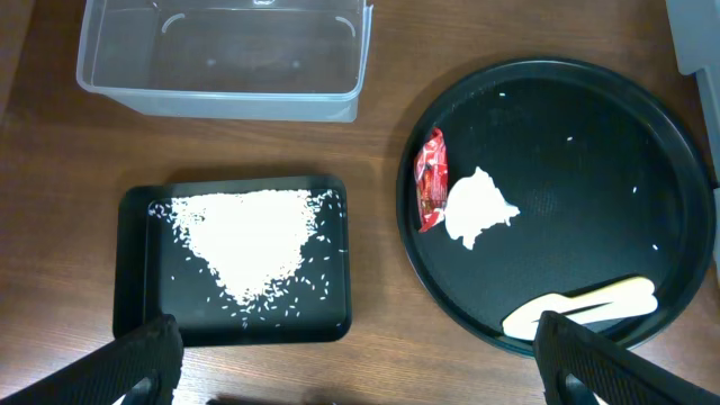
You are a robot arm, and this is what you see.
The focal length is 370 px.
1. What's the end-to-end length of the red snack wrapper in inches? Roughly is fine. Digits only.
4
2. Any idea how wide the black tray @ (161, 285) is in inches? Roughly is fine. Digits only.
10
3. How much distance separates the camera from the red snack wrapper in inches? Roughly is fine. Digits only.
17
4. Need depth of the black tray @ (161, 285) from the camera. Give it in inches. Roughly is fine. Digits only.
17
